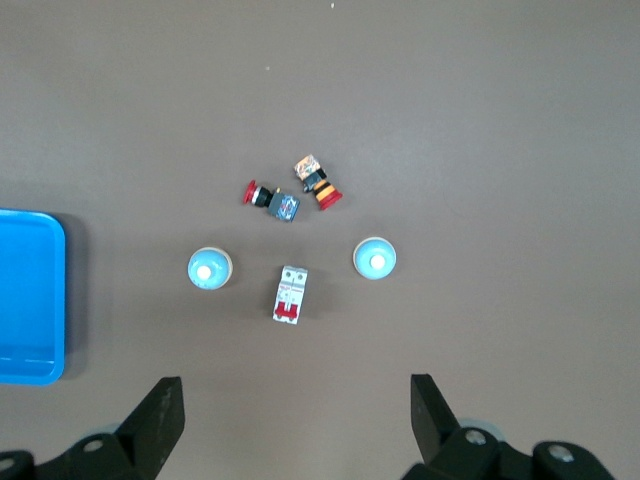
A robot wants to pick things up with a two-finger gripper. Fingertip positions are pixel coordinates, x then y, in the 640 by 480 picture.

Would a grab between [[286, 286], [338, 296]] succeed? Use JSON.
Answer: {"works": false, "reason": "finger_hits_object"}

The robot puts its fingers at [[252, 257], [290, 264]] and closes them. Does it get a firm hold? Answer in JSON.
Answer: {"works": false, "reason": "slips"}

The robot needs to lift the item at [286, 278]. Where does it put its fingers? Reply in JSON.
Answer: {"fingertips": [[271, 289], [309, 297]]}

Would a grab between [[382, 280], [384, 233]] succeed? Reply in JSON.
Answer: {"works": true}

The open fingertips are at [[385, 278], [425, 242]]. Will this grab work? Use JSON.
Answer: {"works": false, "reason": "slips"}

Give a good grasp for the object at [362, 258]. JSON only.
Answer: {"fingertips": [[352, 274], [393, 239]]}

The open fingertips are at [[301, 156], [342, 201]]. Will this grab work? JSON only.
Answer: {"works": true}

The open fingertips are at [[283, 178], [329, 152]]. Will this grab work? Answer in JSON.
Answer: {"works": true}

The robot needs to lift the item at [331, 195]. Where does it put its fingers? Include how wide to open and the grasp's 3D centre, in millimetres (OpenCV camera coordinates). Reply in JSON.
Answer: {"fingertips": [[301, 194], [332, 171]], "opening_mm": 57, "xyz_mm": [-8, -86, 572]}

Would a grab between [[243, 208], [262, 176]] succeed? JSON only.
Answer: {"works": true}

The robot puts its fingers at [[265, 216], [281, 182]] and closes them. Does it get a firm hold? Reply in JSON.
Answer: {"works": true}

